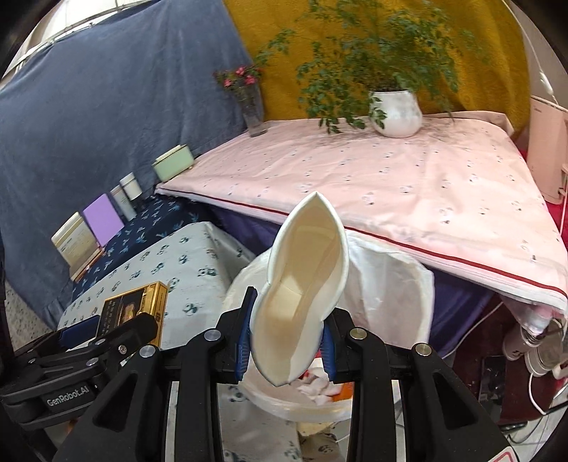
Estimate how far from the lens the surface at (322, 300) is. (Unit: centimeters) ~9.1cm
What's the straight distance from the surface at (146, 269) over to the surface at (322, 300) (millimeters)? ~478mm
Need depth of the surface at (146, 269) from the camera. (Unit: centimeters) ~43.0cm
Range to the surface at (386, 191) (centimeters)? ~32.7cm
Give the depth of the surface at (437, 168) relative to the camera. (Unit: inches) ~13.3in
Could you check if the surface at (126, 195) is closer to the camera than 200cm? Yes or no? Yes
